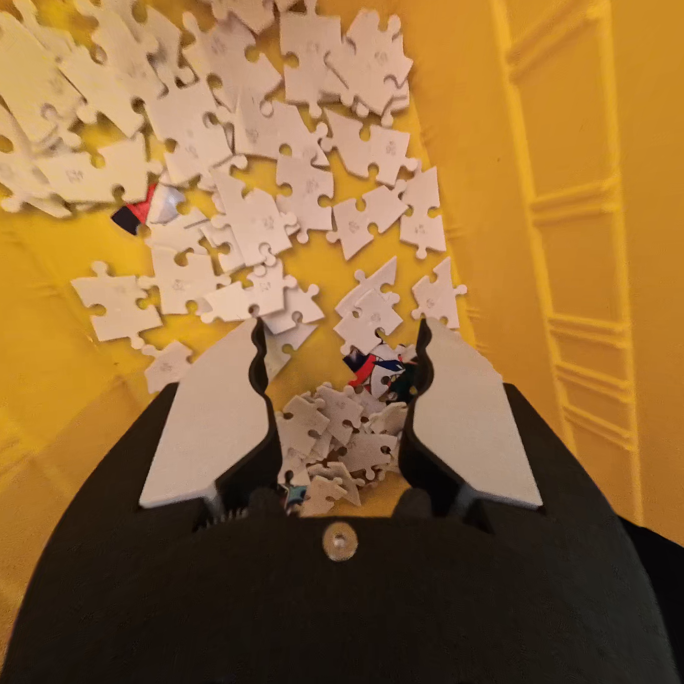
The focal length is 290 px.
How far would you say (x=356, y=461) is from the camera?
171 mm

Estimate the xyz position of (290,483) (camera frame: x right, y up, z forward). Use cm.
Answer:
(-3.0, -8.1, 16.6)

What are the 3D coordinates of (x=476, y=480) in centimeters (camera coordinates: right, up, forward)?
(2.9, -3.0, 6.2)

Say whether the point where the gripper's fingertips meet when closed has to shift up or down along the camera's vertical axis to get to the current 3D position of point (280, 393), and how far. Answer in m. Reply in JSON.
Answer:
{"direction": "down", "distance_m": 0.039}

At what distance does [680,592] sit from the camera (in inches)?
8.08

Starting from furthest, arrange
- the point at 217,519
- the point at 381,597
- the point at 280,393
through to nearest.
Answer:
the point at 280,393 → the point at 217,519 → the point at 381,597

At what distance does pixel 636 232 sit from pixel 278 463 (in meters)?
0.121

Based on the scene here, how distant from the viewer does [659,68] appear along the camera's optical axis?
0.066 metres

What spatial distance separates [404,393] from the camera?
0.556ft

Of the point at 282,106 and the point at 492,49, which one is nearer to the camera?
the point at 492,49

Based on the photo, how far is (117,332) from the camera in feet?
0.430

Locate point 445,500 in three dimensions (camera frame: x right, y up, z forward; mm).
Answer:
(24, -36, 65)

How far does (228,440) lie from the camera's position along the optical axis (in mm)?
71

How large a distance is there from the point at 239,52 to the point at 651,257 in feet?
0.533

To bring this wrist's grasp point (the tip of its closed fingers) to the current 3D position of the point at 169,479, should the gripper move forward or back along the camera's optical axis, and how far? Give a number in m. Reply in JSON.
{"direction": "back", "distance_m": 0.080}

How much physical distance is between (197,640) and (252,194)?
0.451 feet

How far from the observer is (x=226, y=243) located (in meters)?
0.132

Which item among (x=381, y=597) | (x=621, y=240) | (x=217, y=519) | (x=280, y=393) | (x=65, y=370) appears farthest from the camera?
(x=280, y=393)

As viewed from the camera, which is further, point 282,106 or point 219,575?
point 282,106

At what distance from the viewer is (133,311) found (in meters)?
0.131

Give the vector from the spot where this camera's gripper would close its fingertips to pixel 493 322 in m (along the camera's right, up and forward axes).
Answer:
(0.081, 0.000, 0.011)

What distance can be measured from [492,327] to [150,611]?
0.542 ft

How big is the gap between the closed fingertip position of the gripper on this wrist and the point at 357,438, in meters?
0.073

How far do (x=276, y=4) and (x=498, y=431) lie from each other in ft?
0.566

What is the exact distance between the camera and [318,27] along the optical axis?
0.384ft

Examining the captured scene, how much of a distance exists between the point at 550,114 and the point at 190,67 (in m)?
0.132
